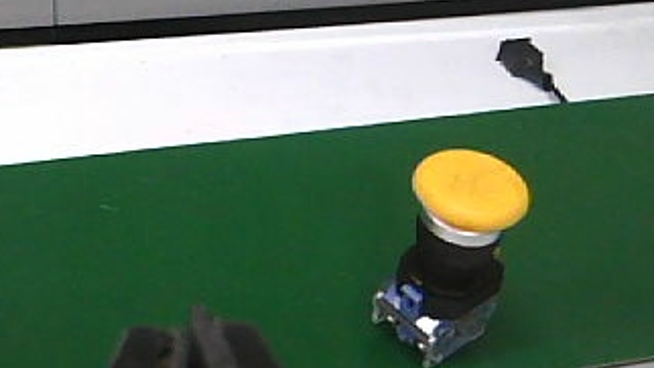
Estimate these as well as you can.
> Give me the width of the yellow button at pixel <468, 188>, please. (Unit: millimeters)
I'd say 38 mm.
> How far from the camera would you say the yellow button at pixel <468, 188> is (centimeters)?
Its depth is about 33.5 cm.
